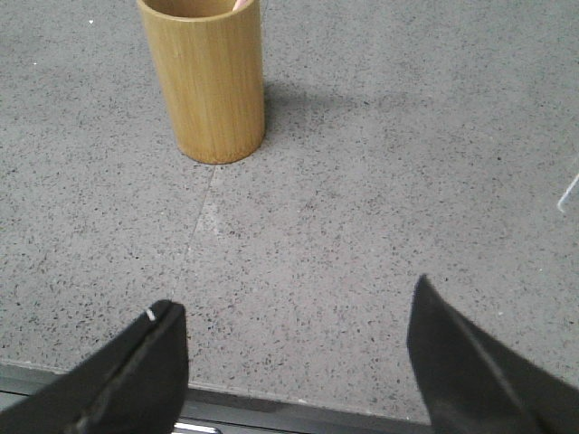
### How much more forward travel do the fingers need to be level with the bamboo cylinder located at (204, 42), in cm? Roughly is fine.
~20 centimeters.

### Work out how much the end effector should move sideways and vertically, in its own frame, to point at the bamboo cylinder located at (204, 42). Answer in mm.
57 millimeters to the left; 68 millimeters up.

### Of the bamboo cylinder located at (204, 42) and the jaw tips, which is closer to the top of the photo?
The bamboo cylinder located at (204, 42).

